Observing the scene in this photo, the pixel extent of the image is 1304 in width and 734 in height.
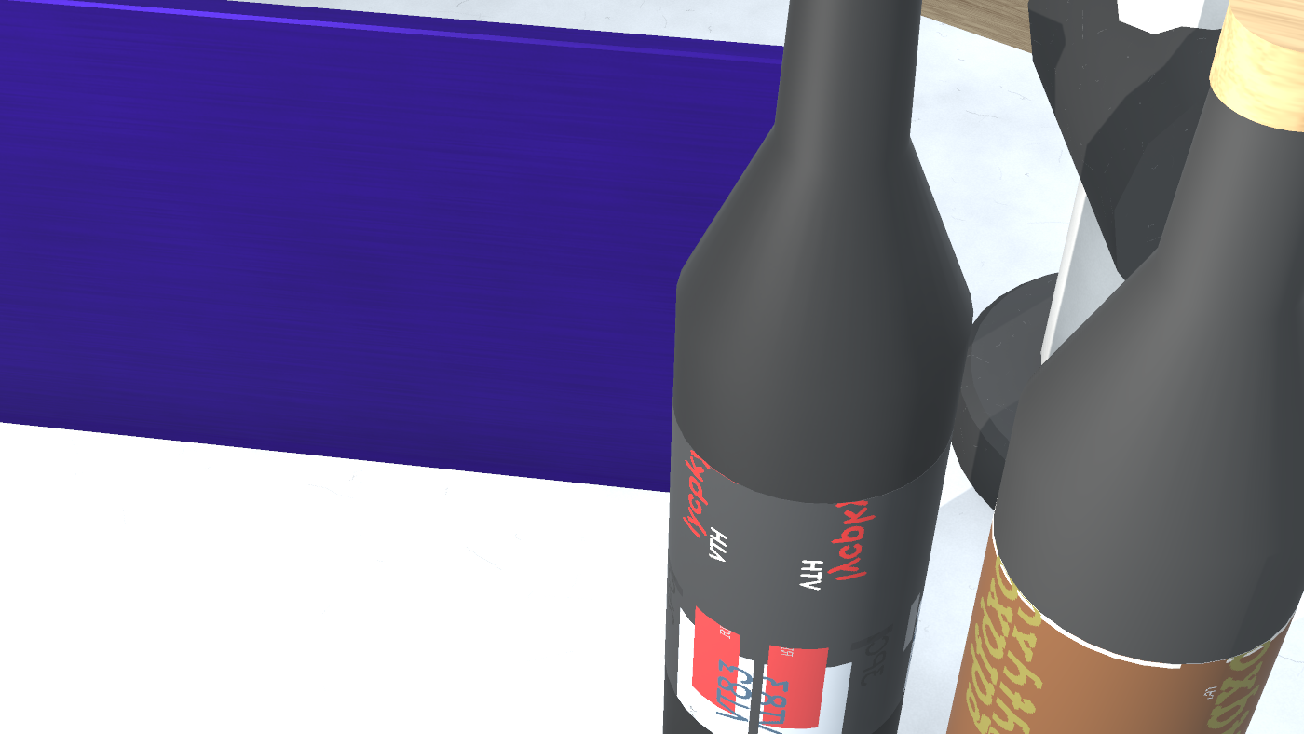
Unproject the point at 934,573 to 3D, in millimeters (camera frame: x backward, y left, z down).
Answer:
(-623, -101, 74)

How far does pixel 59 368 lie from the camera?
0.64 metres

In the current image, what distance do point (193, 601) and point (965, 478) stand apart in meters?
0.29

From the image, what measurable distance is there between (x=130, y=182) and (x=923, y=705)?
0.31 meters

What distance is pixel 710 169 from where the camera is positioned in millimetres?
522

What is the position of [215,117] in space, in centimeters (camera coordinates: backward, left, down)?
(-53.3, 13.4, -7.6)

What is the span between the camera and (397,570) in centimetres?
62.0

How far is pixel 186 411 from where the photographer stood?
0.65 metres

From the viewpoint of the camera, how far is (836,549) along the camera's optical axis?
1.491 feet

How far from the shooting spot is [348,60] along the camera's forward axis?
0.51 m

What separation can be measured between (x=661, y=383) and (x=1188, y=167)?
0.883 ft

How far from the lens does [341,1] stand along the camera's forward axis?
903mm

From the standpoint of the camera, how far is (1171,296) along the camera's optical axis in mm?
370

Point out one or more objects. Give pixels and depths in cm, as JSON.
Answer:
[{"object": "laptop", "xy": [359, 229], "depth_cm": 56.2}]

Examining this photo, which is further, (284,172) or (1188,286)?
(284,172)

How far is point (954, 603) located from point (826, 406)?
21.7 cm

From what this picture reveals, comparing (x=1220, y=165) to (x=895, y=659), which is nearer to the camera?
(x=1220, y=165)

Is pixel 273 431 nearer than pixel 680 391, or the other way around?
pixel 680 391
